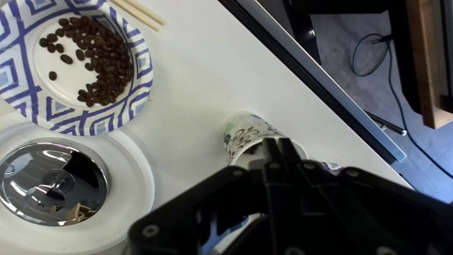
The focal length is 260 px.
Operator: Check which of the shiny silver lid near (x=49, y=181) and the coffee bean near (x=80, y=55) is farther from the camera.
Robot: The shiny silver lid
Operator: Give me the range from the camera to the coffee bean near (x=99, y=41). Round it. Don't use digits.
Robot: Twenty-eight centimetres
